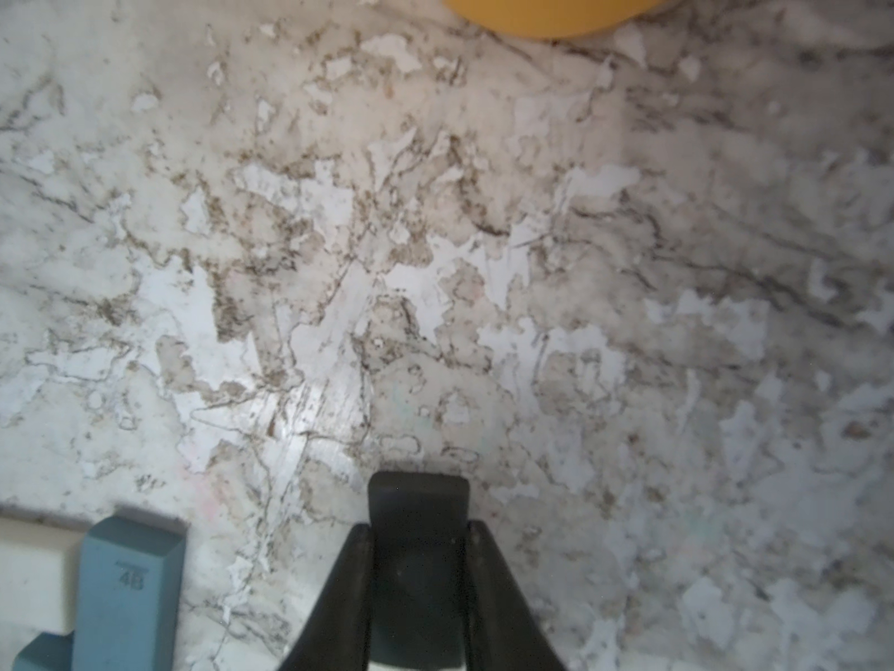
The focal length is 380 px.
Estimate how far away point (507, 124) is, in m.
0.088
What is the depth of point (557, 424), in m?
0.094
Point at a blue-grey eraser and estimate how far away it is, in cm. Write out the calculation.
Position in the image: (132, 555)
Endpoints: (78, 592), (178, 599)
Size in the image = √((178 − 78)² + (599 − 592)²) = 100 px
True size ≈ 2.7 cm
Depth = focal length × true size ÷ size in the image = 380 × 2.7 ÷ 100 = 10.3 cm
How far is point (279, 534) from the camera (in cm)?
10.6
